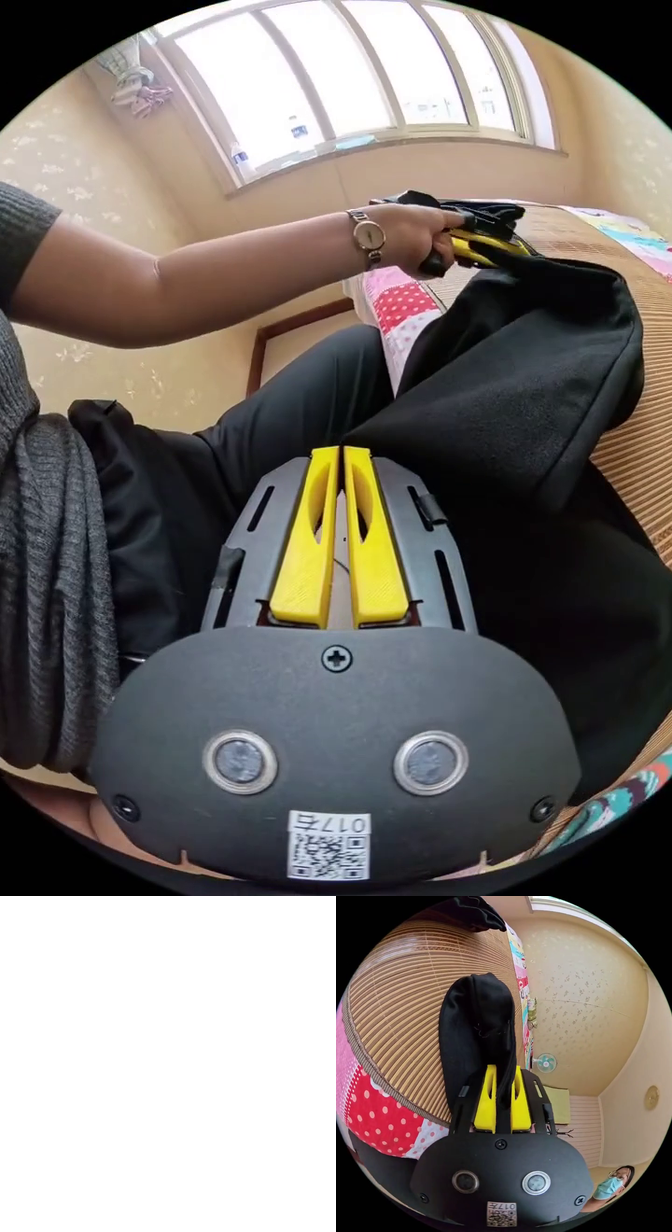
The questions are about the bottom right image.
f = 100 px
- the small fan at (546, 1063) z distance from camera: 1.88 m.
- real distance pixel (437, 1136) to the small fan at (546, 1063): 1.99 m.
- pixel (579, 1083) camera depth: 2.45 m.
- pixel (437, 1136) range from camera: 0.17 m.
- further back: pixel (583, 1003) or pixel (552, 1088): Pixel (552, 1088).
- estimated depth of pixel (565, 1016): 1.40 m.
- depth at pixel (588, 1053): 1.73 m.
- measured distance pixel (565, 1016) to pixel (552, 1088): 2.11 m.
